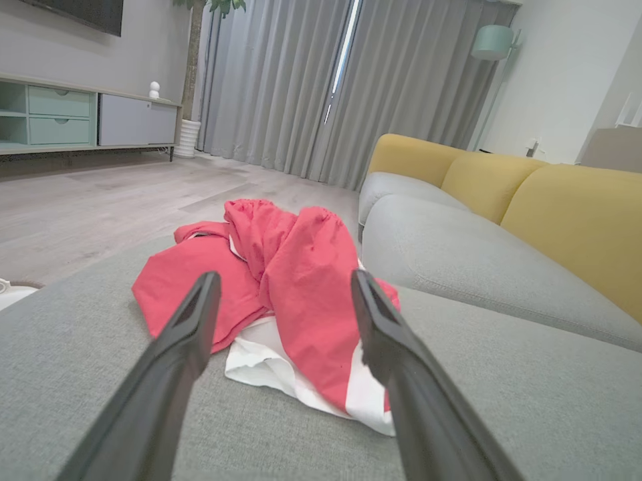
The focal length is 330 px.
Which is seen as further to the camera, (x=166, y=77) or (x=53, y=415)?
(x=166, y=77)

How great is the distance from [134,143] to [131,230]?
127.1cm

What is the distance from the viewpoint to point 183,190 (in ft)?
6.688

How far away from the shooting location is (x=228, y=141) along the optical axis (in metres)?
3.745

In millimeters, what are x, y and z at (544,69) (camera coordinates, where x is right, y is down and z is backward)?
(1502, -1157, -2366)

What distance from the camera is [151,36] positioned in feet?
8.363

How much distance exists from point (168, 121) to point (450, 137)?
2732 millimetres

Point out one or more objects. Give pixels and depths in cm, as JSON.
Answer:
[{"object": "garment", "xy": [283, 288], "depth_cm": 26.2}]

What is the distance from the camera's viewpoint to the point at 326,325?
0.886 feet

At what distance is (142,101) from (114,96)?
29.1 cm

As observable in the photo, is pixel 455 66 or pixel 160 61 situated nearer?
pixel 160 61

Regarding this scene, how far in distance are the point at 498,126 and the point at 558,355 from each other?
2.945m

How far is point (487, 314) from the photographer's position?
0.477 meters

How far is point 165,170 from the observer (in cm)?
245.3

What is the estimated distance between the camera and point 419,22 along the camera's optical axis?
3301mm

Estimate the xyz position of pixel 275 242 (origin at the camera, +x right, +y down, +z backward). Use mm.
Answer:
(-40, 2, -285)

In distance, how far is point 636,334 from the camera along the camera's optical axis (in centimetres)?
69.8

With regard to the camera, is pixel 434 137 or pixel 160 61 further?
pixel 434 137
